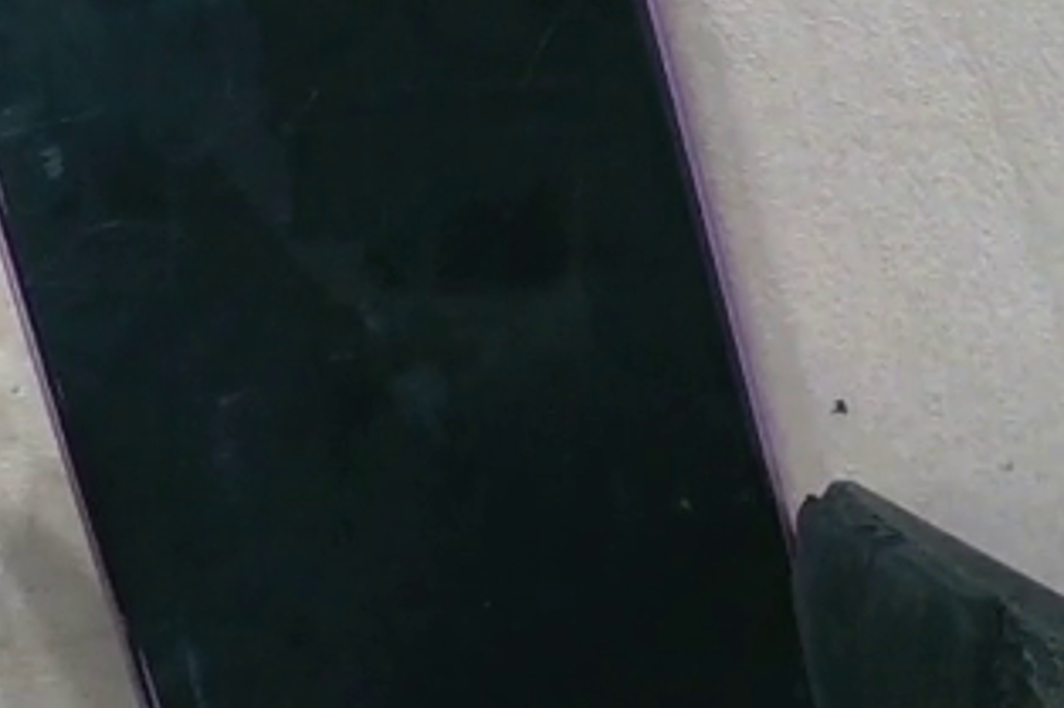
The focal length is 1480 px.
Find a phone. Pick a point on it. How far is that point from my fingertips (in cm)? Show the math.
Where the fingertips would meet: at (357, 513), depth ~ 15.0 cm
Phone: at (289, 8), depth ~ 15.0 cm
Forward = object depth - fingertip depth = 15.0 - 15.0 = 0.0 cm
Right of the fingertips ~ -0.7 cm
Down from the fingertips ~ -5.1 cm
Total distance = sqrt(forward**2 + right**2 + down**2) = sqrt(0.0**2 + (-0.7)**2 + (-5.1)**2) = 5.1 cm
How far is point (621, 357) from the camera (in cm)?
15.4
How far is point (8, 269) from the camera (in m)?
0.15
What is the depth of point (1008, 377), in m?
0.16
